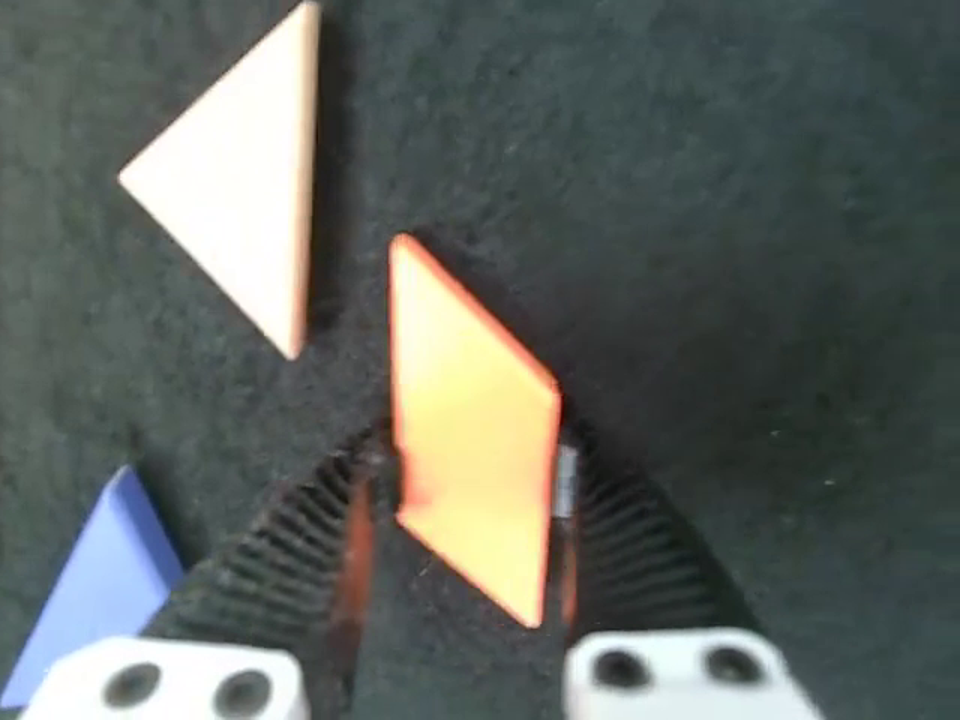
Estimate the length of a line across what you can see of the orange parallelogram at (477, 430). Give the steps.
Actual size ≈ 2.8 cm
Opposite edges: (392, 433), (560, 428)
Size in pixels = √((560 - 392)² + (433 - 428)²) = 168 px
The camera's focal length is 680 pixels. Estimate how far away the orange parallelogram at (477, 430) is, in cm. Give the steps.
Depth = focal length · actual size / size in pixels = 680 · 2.8 / 168 = 11.3 cm
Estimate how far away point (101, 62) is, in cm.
9.5
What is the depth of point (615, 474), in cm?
11.0
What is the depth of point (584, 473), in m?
0.11
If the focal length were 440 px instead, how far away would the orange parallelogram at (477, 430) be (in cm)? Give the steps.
Depth = focal length · actual size / size in pixels = 440 · 2.8 / 168 = 7.3 cm
